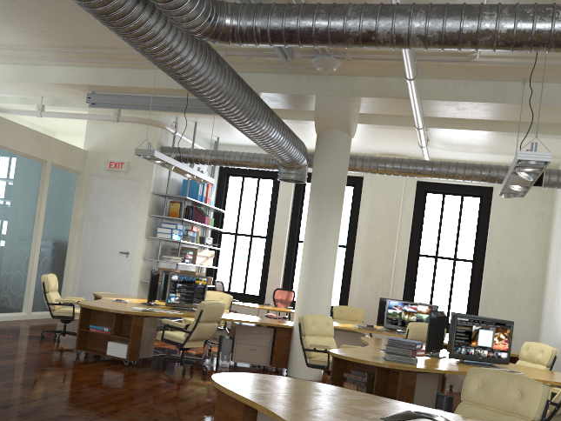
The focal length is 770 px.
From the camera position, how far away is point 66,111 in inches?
658

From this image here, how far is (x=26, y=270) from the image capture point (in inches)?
547

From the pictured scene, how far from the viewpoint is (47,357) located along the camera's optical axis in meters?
9.68

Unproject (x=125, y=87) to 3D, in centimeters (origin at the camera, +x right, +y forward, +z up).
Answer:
(-248, 1225, 198)

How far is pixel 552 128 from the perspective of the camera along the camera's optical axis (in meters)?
13.5

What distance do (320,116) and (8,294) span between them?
21.0 feet

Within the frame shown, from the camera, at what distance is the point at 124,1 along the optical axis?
5922mm

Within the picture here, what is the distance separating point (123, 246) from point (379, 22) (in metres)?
10.2

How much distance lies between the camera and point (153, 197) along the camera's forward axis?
15551 mm

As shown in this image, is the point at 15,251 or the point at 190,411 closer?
the point at 190,411

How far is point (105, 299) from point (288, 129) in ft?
12.6

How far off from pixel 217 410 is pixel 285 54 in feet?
19.3

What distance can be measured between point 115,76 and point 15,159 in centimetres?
255

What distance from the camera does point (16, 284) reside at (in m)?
13.6

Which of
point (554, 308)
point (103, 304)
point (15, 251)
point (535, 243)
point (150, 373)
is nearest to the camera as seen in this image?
point (150, 373)

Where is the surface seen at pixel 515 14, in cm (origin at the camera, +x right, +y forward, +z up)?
(168, 604, 142)

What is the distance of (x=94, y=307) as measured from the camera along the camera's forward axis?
9.88 m

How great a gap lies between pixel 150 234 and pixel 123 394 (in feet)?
25.5

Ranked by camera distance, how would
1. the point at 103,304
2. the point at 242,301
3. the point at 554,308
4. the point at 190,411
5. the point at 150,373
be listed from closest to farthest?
the point at 190,411
the point at 150,373
the point at 103,304
the point at 554,308
the point at 242,301

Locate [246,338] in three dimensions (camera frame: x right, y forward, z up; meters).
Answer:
(-0.52, 11.73, -1.95)

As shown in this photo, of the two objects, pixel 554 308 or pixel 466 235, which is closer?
pixel 554 308

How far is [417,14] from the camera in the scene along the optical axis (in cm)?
618
